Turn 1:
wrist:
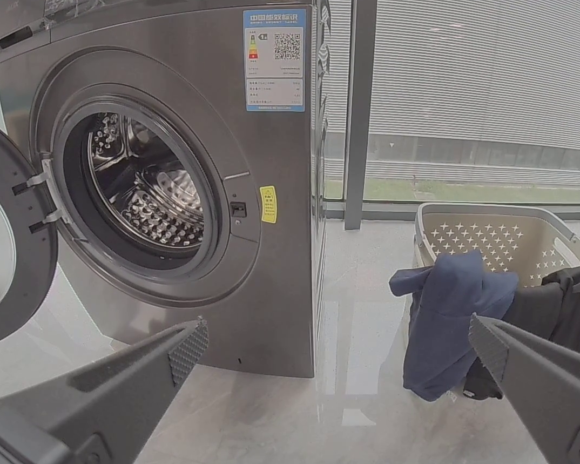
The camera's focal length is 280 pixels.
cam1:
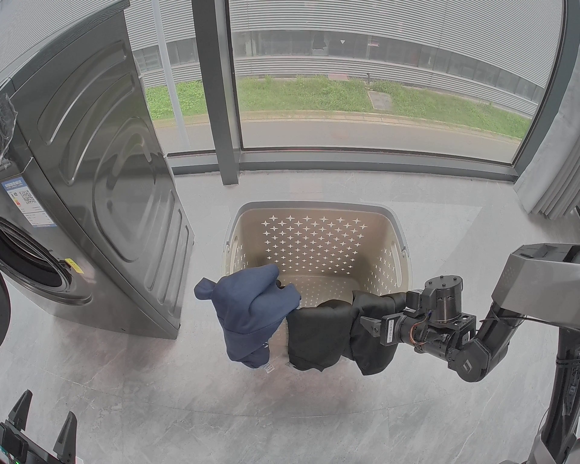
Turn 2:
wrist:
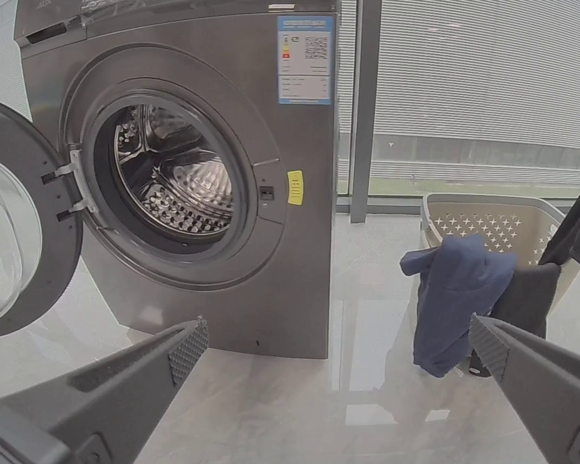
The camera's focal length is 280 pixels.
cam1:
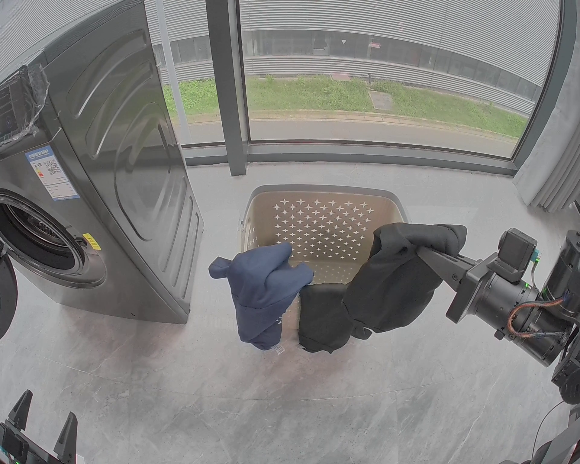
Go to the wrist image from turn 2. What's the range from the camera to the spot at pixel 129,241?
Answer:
That's 54.6 cm.
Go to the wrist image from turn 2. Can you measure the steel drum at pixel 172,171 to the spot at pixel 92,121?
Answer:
I get 38.5 cm.
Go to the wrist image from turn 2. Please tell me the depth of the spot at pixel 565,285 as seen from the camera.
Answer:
It's 44.1 cm away.
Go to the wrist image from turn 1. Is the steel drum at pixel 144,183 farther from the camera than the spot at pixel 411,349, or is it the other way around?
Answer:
The steel drum at pixel 144,183 is farther.
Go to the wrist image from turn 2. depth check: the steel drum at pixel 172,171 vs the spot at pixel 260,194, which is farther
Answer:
The steel drum at pixel 172,171, by depth.
